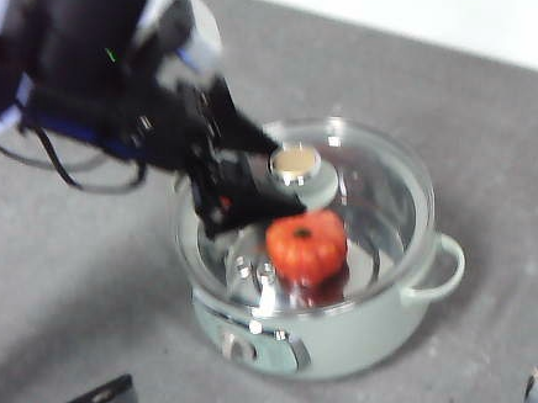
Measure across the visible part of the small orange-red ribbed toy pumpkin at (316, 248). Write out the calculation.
True size ≈ 7.5 cm
Opposite edges: (270, 260), (345, 241)
Size in the image = √((345 - 270)² + (260 - 241)²) = 77 px
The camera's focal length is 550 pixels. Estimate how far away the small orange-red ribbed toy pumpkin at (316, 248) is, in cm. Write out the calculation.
Distance from the camera = focal length · true size / size in the image = 550 · 7.5 / 77 = 53.6 cm
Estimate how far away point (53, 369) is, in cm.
59.0
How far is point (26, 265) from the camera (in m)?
0.674
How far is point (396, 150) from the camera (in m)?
0.538
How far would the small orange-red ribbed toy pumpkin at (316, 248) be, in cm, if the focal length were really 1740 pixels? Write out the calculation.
Distance from the camera = focal length · true size / size in the image = 1740 · 7.5 / 77 = 169.5 cm
